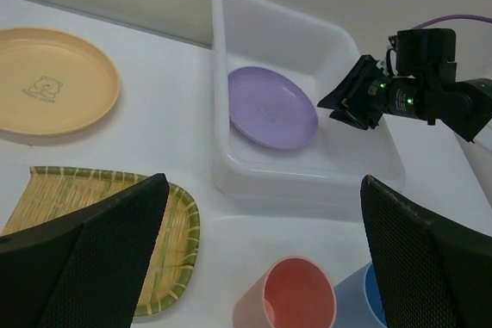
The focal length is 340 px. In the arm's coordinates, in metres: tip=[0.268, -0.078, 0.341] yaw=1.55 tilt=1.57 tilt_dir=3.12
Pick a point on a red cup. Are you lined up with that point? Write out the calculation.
Red cup: pixel (288, 308)
Where the gripper would land, going straight down: (143, 322)
Gap right in the picture ≈ 0.162 m
Gap up in the picture ≈ 0.023 m
Picture right, in the arm's axes = (cos(yaw), sin(yaw)) = (cos(1.55), sin(1.55)) = (0.021, 1.000)
Picture up, in the arm's axes = (-sin(yaw), cos(yaw)) = (-1.000, 0.021)
Move = gap right * picture right + gap up * picture up = 0.162 * (0.021, 1.000) + 0.023 * (-1.000, 0.021) = (-0.020, 0.162) m
Goal = tip + move = (0.268, -0.078) + (-0.020, 0.162) = (0.248, 0.084) m
Distance to move = sqrt((-0.020)^2 + 0.162^2) = 0.163 m
Lined up (within 0.02 m)? 0.163 >= 0.02, so no
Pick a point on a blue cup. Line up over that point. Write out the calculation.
Blue cup: pixel (360, 315)
Where the gripper would land, going straight down: (143, 322)
Gap right in the picture ≈ 0.228 m
Gap up in the picture ≈ 0.012 m
Picture right, in the arm's axes = (cos(yaw), sin(yaw)) = (cos(1.55), sin(1.55)) = (0.021, 1.000)
Picture up, in the arm's axes = (-sin(yaw), cos(yaw)) = (-1.000, 0.021)
Move = gap right * picture right + gap up * picture up = 0.228 * (0.021, 1.000) + 0.012 * (-1.000, 0.021) = (-0.007, 0.228) m
Goal = tip + move = (0.268, -0.078) + (-0.007, 0.228) = (0.261, 0.150) m
Distance to move = sqrt((-0.007)^2 + 0.228^2) = 0.228 m
Lined up before moving (within 0.02 m)? 0.228 >= 0.02, so no
